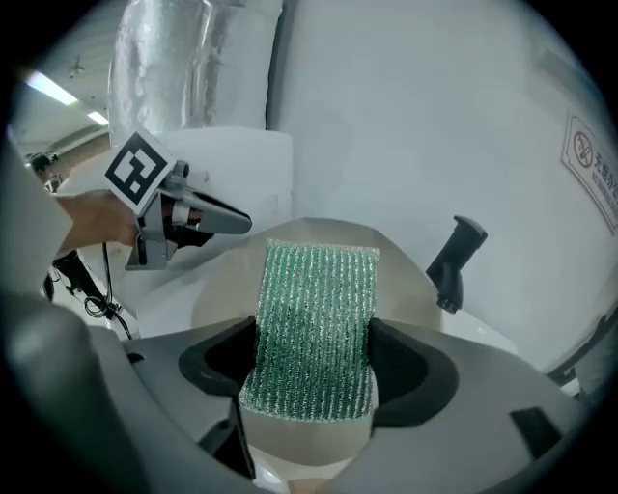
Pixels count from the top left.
the point at (x=354, y=178) range from camera ... 30.0 centimeters
the point at (x=336, y=303) camera depth ... 8.5 centimeters
the point at (x=339, y=128) z-depth ... 27.2 centimeters
camera range to the green woven scrubber seen at (x=314, y=309) ... 8.4 centimeters
distance from camera to the point at (x=332, y=281) ... 9.2 centimeters
the green woven scrubber seen at (x=314, y=309) ↔ the point at (x=332, y=281) distance ... 2.1 centimeters
the point at (x=263, y=355) distance to camera ... 7.2 centimeters
